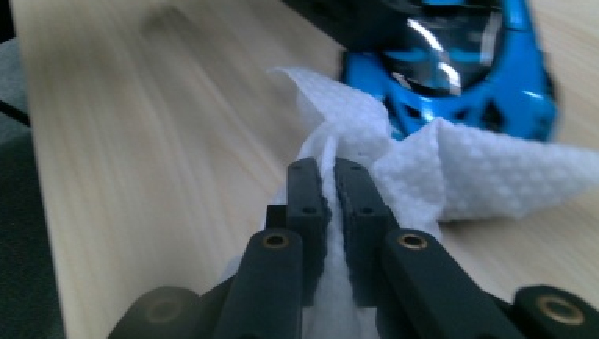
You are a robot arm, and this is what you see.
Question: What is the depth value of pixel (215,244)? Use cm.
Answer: 11.9 centimeters

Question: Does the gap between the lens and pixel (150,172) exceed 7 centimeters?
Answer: Yes

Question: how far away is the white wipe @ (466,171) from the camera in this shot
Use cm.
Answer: 8.3 centimeters

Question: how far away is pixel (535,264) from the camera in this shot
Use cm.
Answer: 10.1 centimeters

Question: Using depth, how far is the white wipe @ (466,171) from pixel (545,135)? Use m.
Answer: 0.034 meters

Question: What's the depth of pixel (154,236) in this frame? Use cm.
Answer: 12.5 centimeters

